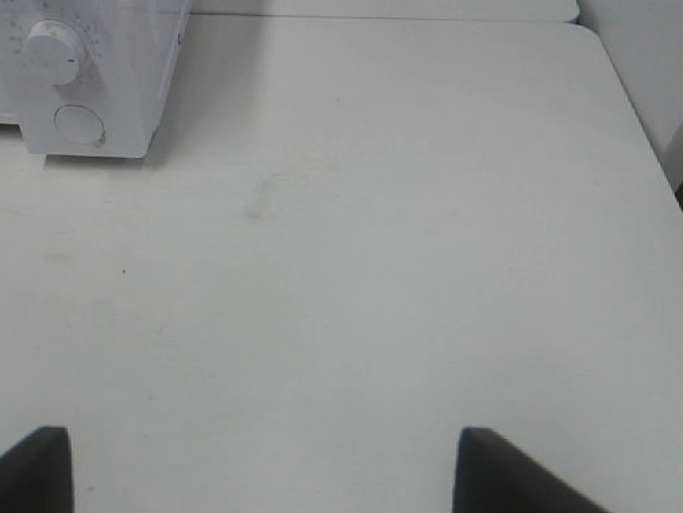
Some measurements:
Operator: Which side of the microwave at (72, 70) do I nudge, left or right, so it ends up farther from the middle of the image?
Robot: Right.
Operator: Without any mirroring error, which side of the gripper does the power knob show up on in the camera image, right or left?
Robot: Left.
